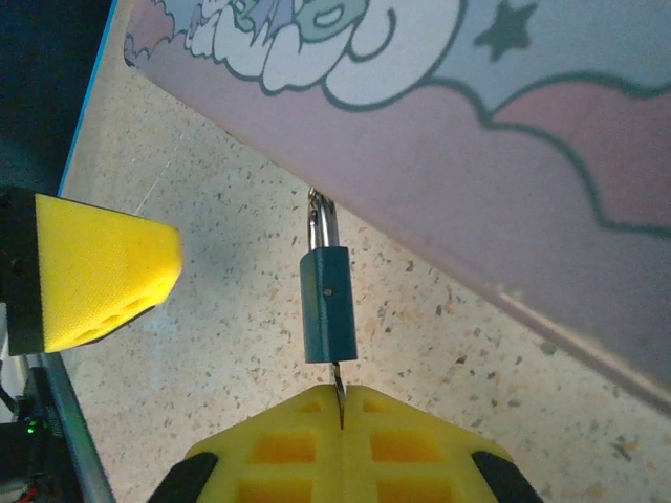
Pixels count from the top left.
> please estimate depth for the padlock at (327, 304)
Use inches.
Around 3.4 in.
> Please tell me whether the spot at (326, 351) or the spot at (71, 113) is farther from the camera.
The spot at (71, 113).
> please estimate depth for the spot at (160, 354)
Use inches.
Around 9.3 in.
> The spot at (108, 387) vs the spot at (91, 225): how much deeper into the scene is the first, in inches?
Around 5.6 in.
